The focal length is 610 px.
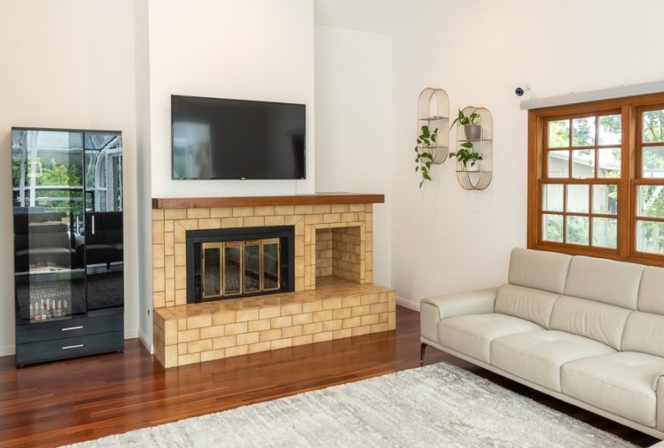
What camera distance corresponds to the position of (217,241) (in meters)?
5.33

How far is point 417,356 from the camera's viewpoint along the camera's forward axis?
15.9 ft

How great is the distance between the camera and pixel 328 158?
6459 millimetres

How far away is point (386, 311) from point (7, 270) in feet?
10.3

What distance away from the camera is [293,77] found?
5.60 m

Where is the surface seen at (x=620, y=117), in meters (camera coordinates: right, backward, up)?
(2.08, -4.17, 0.77)

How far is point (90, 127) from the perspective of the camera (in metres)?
5.36

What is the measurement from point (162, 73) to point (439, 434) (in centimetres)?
349

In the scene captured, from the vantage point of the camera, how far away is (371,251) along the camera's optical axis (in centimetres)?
595

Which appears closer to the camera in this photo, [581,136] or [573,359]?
[573,359]

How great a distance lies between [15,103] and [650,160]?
488 centimetres

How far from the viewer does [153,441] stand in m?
3.43

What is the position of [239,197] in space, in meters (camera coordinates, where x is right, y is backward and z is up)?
(-0.77, -5.24, 0.23)

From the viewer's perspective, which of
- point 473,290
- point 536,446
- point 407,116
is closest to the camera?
point 536,446

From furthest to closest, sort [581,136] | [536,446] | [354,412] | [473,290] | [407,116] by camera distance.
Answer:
1. [407,116]
2. [473,290]
3. [581,136]
4. [354,412]
5. [536,446]

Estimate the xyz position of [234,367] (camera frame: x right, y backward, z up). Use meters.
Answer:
(-0.71, -4.69, -1.07)

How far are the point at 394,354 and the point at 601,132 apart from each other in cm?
237

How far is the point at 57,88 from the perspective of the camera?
17.1ft

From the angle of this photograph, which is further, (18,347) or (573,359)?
(18,347)

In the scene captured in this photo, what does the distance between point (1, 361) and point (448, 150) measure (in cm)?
417

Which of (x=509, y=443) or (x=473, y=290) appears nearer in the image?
(x=509, y=443)

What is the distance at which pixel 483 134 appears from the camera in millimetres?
5324

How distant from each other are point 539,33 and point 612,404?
2.95 metres
